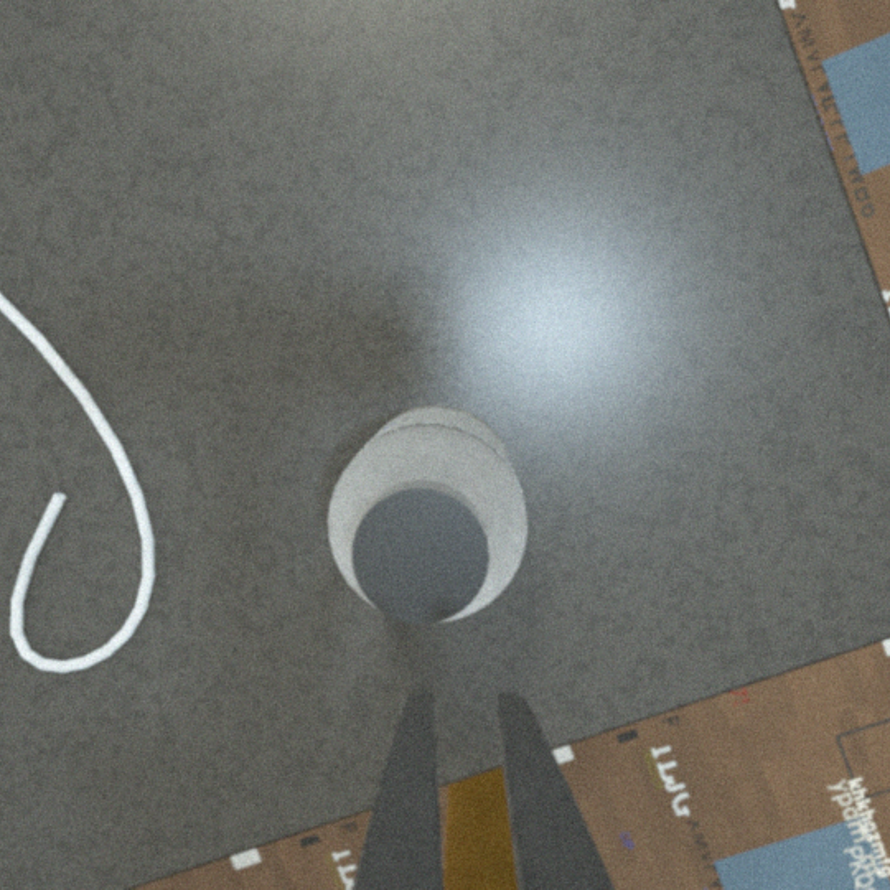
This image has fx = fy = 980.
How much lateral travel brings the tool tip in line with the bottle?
Left 0.1 inches.
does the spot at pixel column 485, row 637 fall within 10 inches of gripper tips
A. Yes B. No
A
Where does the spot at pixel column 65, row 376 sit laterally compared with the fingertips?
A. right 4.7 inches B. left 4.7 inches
B
